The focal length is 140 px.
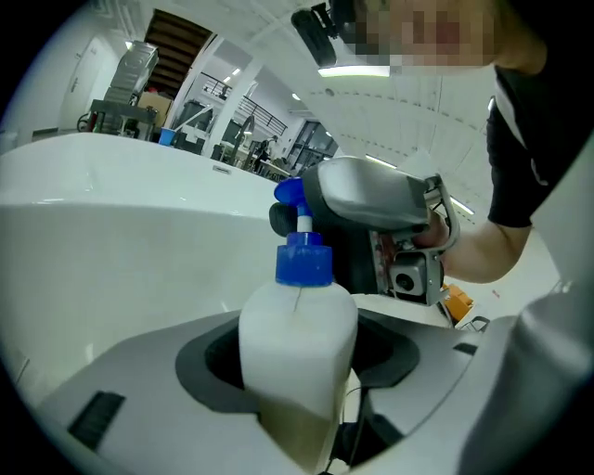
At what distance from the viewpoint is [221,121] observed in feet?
6.33

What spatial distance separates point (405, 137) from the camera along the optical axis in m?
2.35

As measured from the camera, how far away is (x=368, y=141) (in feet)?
11.62

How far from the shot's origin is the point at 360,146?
3983 millimetres

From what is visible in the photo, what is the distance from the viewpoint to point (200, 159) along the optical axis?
1.822ft

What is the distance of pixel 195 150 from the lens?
535mm

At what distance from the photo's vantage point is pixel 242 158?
2.48m

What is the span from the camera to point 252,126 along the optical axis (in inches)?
21.72

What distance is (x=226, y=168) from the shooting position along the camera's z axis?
683mm
